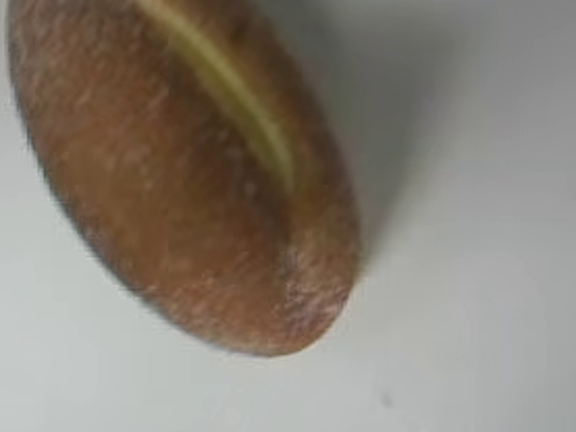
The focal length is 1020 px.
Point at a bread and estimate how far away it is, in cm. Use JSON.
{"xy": [179, 125], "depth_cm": 20.7}
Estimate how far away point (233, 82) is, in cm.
20.7
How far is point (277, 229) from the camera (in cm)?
21.9
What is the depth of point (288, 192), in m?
0.22
